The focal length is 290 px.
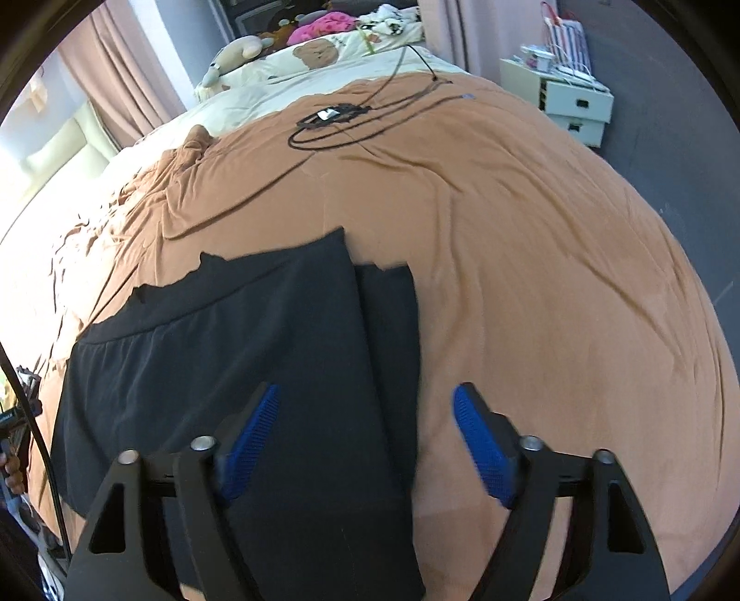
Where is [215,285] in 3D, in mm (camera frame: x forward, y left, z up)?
(297, 165, 30)

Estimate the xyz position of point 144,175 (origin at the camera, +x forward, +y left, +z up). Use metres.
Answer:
(0.688, 0.716, 0.437)

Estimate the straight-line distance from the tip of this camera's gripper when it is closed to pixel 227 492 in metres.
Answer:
0.078

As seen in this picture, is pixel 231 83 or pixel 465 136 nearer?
pixel 465 136

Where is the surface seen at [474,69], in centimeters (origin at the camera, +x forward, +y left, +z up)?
(105.8, -53.3, 121.6)

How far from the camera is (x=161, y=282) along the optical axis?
1.202ft

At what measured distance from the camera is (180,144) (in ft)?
2.389

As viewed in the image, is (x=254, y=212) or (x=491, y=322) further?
(x=254, y=212)

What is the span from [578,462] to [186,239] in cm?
51.2

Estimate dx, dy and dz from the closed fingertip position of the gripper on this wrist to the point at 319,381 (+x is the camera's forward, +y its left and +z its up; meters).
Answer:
(0.079, 0.035, -0.013)

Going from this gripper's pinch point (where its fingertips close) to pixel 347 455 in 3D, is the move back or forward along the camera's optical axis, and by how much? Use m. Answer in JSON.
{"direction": "forward", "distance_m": 0.048}

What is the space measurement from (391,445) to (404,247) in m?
0.183

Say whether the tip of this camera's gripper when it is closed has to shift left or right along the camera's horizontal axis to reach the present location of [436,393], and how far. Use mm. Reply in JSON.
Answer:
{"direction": "right", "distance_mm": 47}

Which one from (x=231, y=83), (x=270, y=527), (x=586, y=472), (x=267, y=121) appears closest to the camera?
(x=586, y=472)

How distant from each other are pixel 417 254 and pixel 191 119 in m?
1.172

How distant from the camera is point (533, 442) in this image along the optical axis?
7.4 centimetres

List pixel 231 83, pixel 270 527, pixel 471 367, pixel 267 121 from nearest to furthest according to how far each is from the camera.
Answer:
pixel 270 527
pixel 471 367
pixel 267 121
pixel 231 83

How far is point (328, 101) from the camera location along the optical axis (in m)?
0.561

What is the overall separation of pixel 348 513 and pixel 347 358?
10.9cm

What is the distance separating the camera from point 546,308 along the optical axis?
0.717ft

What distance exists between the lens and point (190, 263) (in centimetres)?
36.4

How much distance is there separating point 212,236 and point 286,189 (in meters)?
0.126

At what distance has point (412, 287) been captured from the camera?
24.6 centimetres

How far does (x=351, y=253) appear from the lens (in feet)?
0.983

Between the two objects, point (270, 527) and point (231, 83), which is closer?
point (270, 527)

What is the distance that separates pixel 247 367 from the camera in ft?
0.733

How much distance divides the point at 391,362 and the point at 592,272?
21.1 cm
